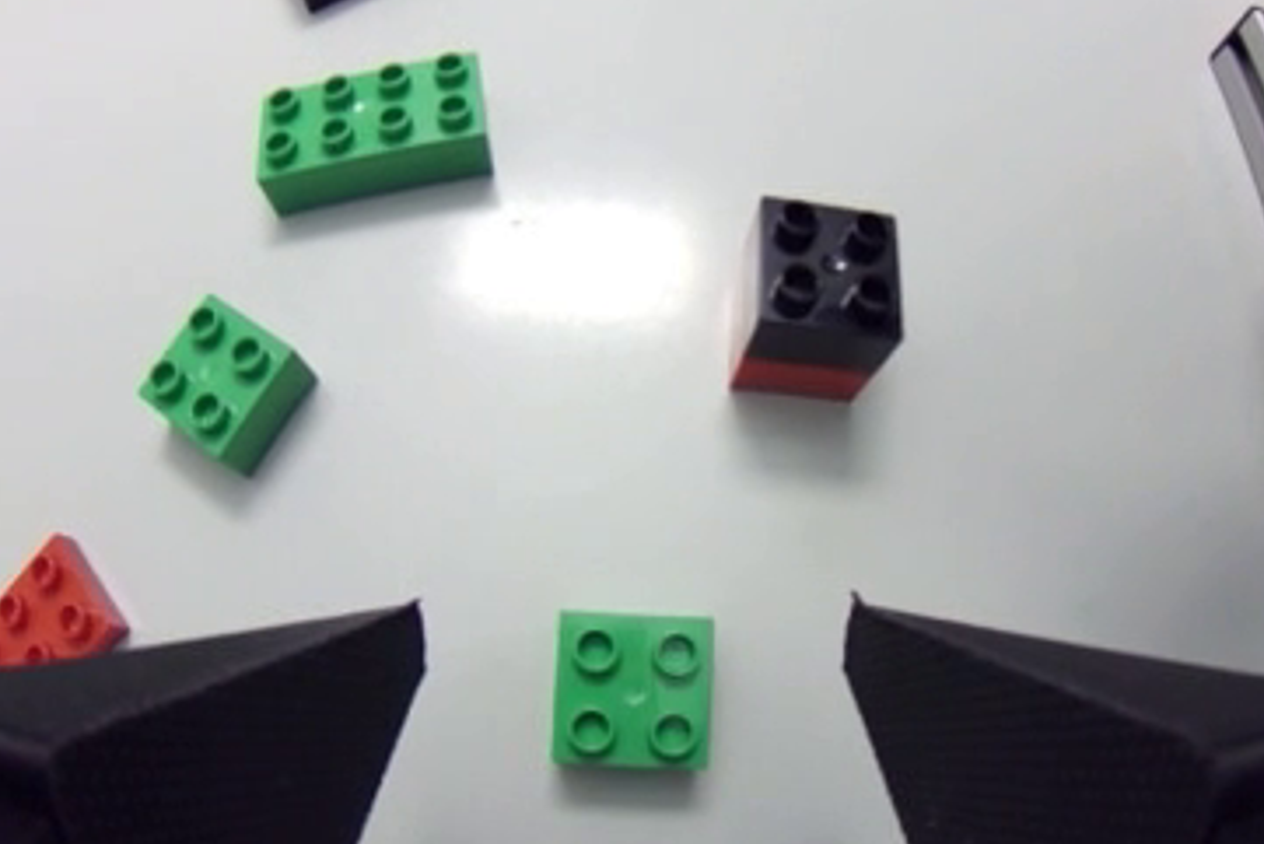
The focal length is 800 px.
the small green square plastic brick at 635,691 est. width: 3 centimetres.
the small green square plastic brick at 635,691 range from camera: 15 centimetres.
